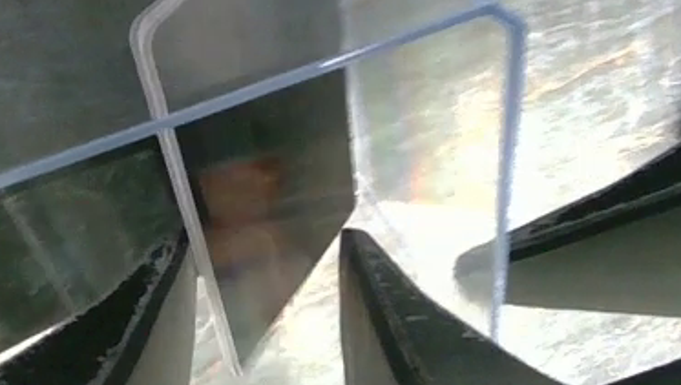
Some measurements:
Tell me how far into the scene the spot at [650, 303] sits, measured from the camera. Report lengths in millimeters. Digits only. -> 152
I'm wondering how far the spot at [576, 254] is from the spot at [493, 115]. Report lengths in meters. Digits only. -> 0.067
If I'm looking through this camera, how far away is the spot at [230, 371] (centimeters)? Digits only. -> 23.3
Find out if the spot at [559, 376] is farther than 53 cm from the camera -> No.
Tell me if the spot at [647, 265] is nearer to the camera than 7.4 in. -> Yes.
